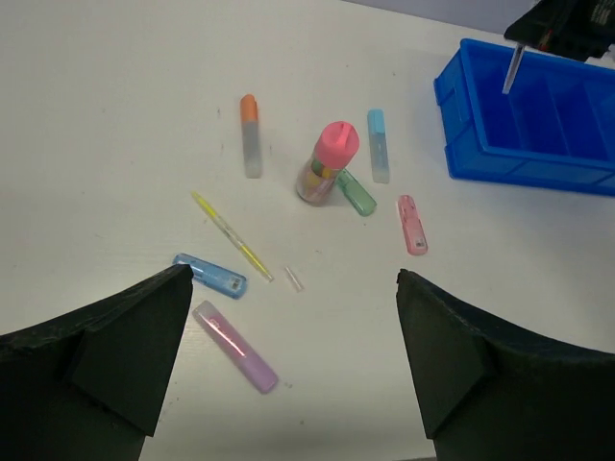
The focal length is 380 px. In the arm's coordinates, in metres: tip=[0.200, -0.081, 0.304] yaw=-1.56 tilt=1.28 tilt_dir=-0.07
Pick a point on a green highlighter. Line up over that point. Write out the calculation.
Green highlighter: pixel (356, 192)
Spot straight below the gripper: (230, 345)
Gap right in the picture ≈ 0.148 m
Gap up in the picture ≈ 0.201 m
Picture right, in the arm's axes = (cos(yaw), sin(yaw)) = (cos(-1.56), sin(-1.56)) = (0.011, -1.000)
Picture up, in the arm's axes = (-sin(yaw), cos(yaw)) = (1.000, 0.011)
Move = gap right × picture right + gap up × picture up = 0.148 × (0.011, -1.000) + 0.201 × (1.000, 0.011) = (0.203, -0.146) m
Target = tip + move = (0.200, -0.081) + (0.203, -0.146) = (0.403, -0.227) m
Length of the move = √(0.203² + (-0.146)²) = 0.250 m
Lined up to begin with (within 0.02 m)? 0.250 ≥ 0.02, so no
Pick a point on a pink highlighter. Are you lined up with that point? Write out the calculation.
Pink highlighter: pixel (412, 224)
Spot straight below the gripper: (230, 345)
Gap right in the picture ≈ 0.228 m
Gap up in the picture ≈ 0.166 m
Picture right, in the arm's axes = (cos(yaw), sin(yaw)) = (cos(-1.56), sin(-1.56)) = (0.011, -1.000)
Picture up, in the arm's axes = (-sin(yaw), cos(yaw)) = (1.000, 0.011)
Move = gap right × picture right + gap up × picture up = 0.228 × (0.011, -1.000) + 0.166 × (1.000, 0.011) = (0.169, -0.226) m
Target = tip + move = (0.200, -0.081) + (0.169, -0.226) = (0.369, -0.307) m
Length of the move = √(0.169² + (-0.226)²) = 0.282 m
Lined up (within 0.02 m)? 0.282 ≥ 0.02, so no
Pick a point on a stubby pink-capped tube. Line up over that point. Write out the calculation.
Stubby pink-capped tube: pixel (327, 163)
Spot straight below the gripper: (230, 345)
Gap right in the picture ≈ 0.078 m
Gap up in the picture ≈ 0.182 m
Picture right, in the arm's axes = (cos(yaw), sin(yaw)) = (cos(-1.56), sin(-1.56)) = (0.011, -1.000)
Picture up, in the arm's axes = (-sin(yaw), cos(yaw)) = (1.000, 0.011)
Move = gap right × picture right + gap up × picture up = 0.078 × (0.011, -1.000) + 0.182 × (1.000, 0.011) = (0.183, -0.076) m
Target = tip + move = (0.200, -0.081) + (0.183, -0.076) = (0.383, -0.157) m
Length of the move = √(0.183² + (-0.076)²) = 0.198 m
Lined up to begin with (within 0.02 m)? 0.198 ≥ 0.02, so no
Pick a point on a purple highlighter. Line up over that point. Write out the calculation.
Purple highlighter: pixel (235, 333)
Spot straight below the gripper: (230, 345)
Gap right in the picture ≈ 0.005 m
Gap up in the picture ≈ 0.012 m
Picture right, in the arm's axes = (cos(yaw), sin(yaw)) = (cos(-1.56), sin(-1.56)) = (0.011, -1.000)
Picture up, in the arm's axes = (-sin(yaw), cos(yaw)) = (1.000, 0.011)
Move = gap right × picture right + gap up × picture up = 0.005 × (0.011, -1.000) + 0.012 × (1.000, 0.011) = (0.012, -0.005) m
Target = tip + move = (0.200, -0.081) + (0.012, -0.005) = (0.212, -0.086) m
Length of the move = √(0.012² + (-0.005)²) = 0.013 m
Lined up to begin with (within 0.02 m)? 0.013 < 0.02, so yes
